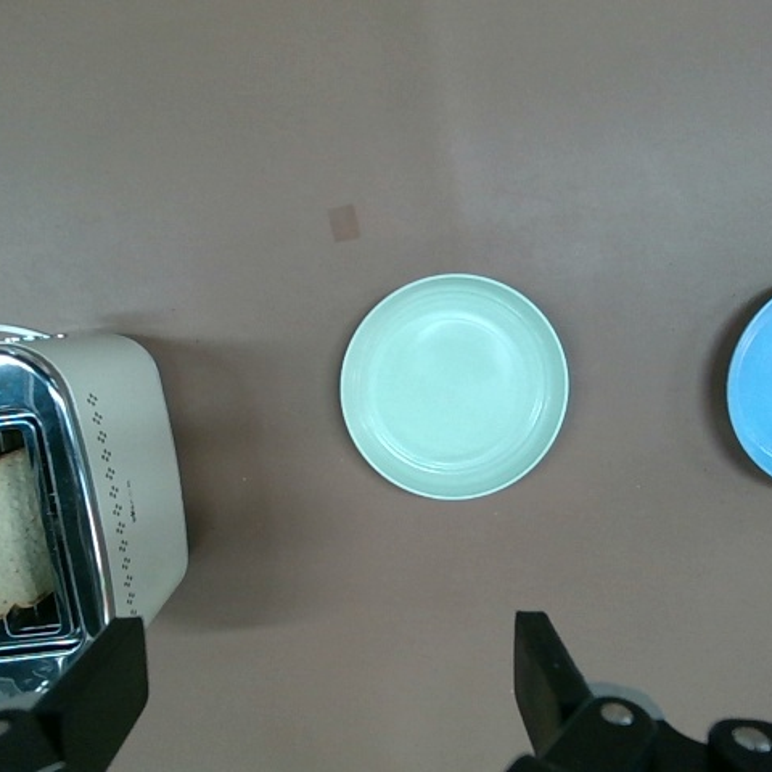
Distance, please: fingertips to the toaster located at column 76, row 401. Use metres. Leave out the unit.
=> 0.307
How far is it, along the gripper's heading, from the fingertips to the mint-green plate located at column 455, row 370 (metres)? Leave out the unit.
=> 0.399
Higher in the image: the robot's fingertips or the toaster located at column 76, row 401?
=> the toaster located at column 76, row 401
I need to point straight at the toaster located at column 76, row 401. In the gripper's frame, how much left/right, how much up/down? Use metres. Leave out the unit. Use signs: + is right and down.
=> (-0.184, -0.035)
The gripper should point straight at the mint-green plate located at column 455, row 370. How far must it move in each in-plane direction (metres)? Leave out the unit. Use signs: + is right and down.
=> (0.083, -0.047)
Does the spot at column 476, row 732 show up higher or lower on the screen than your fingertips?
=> lower
